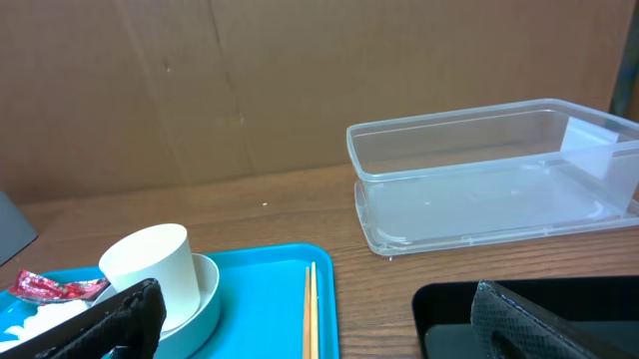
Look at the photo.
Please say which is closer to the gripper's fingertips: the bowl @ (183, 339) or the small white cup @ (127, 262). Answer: the bowl
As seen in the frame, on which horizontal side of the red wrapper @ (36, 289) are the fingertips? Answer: right
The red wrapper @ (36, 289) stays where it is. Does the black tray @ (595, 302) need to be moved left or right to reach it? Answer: left
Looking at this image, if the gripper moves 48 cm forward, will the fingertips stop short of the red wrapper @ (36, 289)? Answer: no
